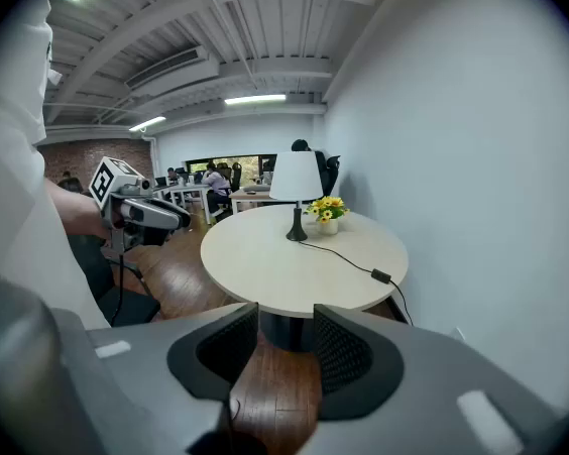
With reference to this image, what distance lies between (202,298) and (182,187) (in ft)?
7.995

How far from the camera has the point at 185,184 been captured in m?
2.761

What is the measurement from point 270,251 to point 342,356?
536 millimetres

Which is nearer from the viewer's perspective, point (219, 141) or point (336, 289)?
point (336, 289)

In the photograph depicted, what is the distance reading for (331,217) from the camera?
2.287ft

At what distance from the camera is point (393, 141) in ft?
3.417

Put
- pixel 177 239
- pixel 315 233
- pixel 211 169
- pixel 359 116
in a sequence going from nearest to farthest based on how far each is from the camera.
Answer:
pixel 315 233 < pixel 359 116 < pixel 177 239 < pixel 211 169

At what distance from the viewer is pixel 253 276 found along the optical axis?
459 millimetres

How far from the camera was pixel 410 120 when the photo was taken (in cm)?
79.3

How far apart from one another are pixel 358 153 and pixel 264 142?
118.00 inches

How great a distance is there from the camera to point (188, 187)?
2649 millimetres

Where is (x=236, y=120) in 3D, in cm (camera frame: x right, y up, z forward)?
(-136.4, 302.0, 372.5)

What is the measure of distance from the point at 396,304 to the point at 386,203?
897 mm

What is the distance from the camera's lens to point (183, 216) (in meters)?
0.234

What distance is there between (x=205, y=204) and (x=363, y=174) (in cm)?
270.9

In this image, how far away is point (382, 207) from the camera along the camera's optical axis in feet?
4.274

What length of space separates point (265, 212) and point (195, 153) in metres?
4.526

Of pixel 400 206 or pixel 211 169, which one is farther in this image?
pixel 211 169

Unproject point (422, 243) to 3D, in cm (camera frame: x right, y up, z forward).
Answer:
(93.0, -10.4, 80.9)

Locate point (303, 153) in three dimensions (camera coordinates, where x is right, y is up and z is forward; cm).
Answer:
(6.7, 27.1, 52.7)

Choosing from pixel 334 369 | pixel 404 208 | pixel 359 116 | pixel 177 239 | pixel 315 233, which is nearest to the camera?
pixel 334 369

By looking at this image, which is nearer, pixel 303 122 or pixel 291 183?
pixel 291 183

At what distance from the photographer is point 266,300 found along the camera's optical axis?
373mm
